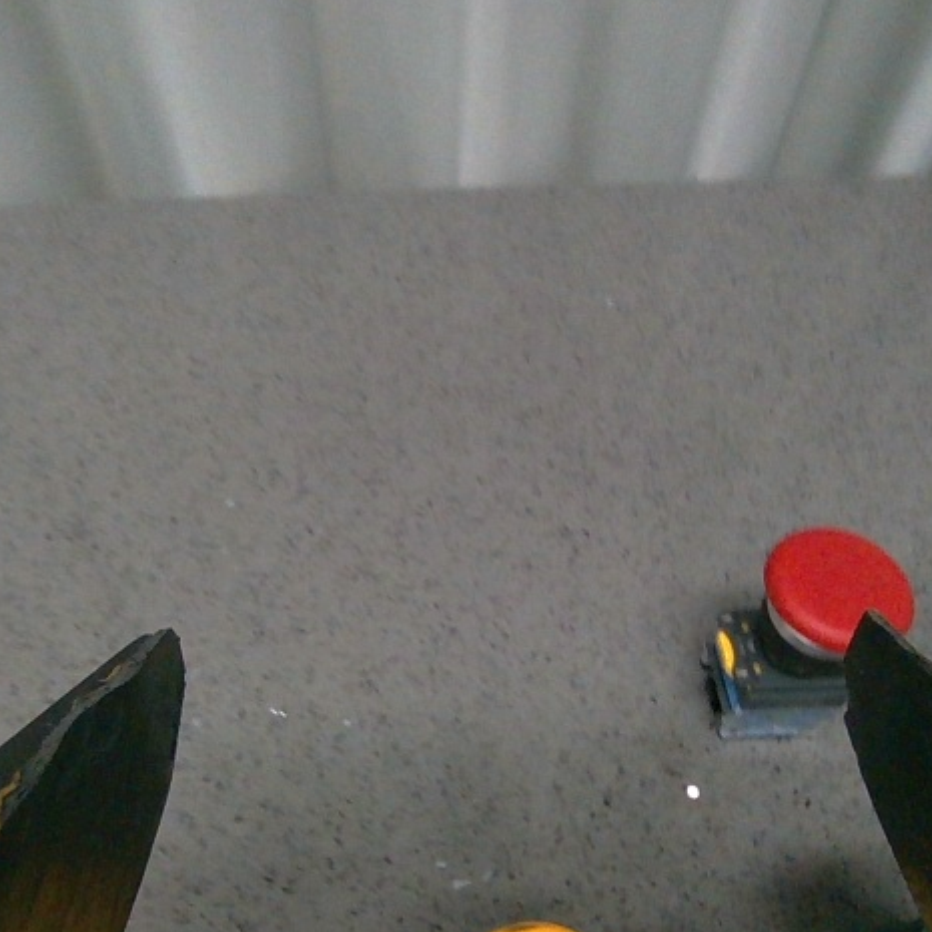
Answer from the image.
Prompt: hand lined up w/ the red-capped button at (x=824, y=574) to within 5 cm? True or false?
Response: false

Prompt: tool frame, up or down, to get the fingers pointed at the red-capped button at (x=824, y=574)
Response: down

